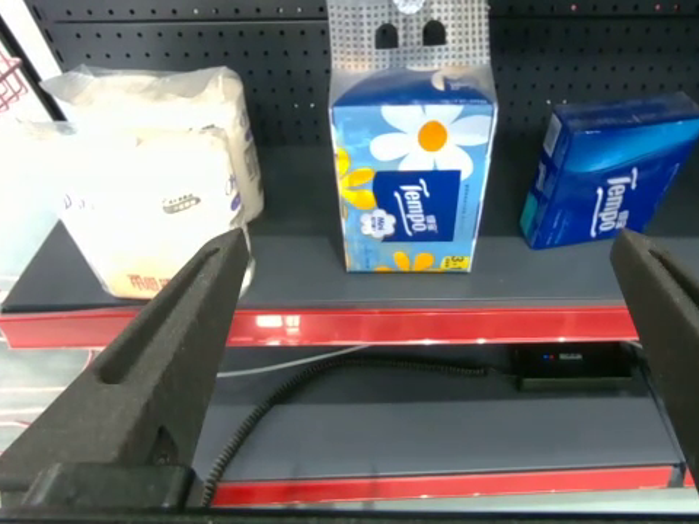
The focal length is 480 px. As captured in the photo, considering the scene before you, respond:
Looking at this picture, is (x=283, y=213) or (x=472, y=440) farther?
(x=472, y=440)

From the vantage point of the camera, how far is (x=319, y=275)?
0.525m

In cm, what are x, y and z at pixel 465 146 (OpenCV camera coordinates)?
(9.8, -9.7, 39.6)

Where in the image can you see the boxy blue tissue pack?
(414,175)

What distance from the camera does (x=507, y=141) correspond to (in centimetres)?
66.2

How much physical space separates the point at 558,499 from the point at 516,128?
23.78 inches

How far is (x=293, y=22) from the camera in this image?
0.569 metres

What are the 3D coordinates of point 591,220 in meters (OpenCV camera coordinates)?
(0.265, -0.045, 0.503)

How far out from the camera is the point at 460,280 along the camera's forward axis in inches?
19.93

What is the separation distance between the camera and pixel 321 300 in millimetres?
502

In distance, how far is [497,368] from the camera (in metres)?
0.855

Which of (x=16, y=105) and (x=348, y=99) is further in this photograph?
(x=16, y=105)

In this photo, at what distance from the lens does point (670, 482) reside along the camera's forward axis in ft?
2.459

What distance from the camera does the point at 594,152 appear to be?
435 millimetres

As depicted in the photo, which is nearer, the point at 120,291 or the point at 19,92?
the point at 120,291

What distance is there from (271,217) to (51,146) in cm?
23.1

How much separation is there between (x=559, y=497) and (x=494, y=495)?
0.367 feet

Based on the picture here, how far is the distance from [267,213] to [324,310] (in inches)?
6.49
